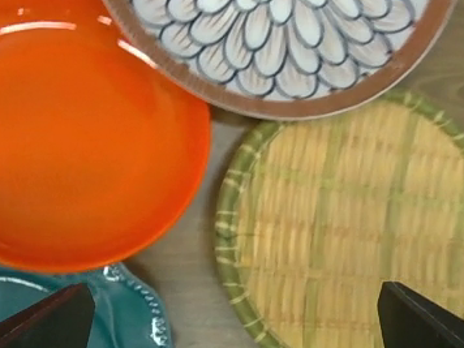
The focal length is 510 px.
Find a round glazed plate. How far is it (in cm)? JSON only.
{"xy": [282, 16], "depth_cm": 28.8}
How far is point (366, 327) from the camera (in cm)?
30.7
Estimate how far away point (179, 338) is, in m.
0.30
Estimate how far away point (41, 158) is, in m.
0.27
